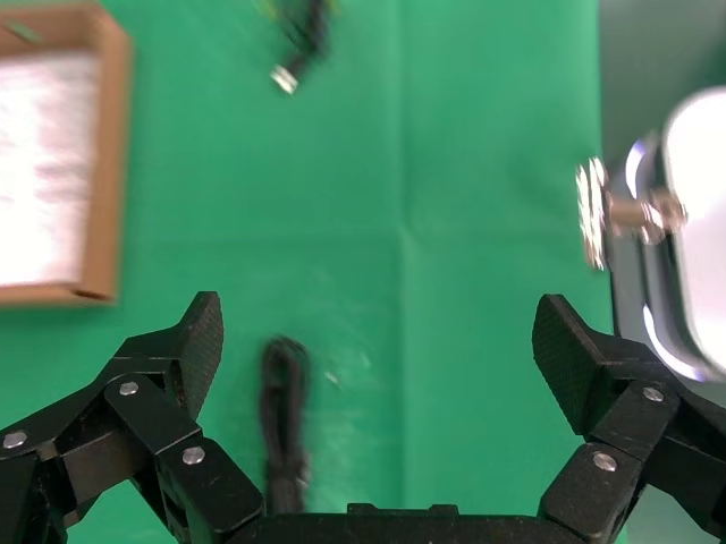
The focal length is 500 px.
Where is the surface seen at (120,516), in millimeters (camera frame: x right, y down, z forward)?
(-181, 182, 359)

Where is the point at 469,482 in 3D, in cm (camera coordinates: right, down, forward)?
(7.4, 14.8, 34.4)

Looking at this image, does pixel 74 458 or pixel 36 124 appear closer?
pixel 74 458

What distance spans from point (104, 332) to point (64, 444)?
12.70 inches

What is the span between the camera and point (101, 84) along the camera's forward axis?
0.388 metres

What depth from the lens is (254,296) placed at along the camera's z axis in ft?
1.237

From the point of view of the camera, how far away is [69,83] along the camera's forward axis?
423mm

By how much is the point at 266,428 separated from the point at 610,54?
0.388m

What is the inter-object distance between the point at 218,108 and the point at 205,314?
315mm

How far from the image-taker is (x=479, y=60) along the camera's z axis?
393 mm

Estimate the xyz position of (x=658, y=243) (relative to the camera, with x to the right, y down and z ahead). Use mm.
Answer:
(215, -21, 363)

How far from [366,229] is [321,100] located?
0.114 meters

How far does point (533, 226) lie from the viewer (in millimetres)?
369

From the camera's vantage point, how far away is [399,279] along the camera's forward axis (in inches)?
14.56

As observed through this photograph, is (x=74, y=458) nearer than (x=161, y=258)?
Yes

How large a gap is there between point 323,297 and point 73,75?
299 millimetres

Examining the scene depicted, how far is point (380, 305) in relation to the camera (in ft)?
1.206

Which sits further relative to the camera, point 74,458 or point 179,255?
point 179,255

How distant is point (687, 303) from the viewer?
348 millimetres

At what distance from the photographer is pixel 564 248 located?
1.197 feet

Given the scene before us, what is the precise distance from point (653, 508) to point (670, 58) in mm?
334
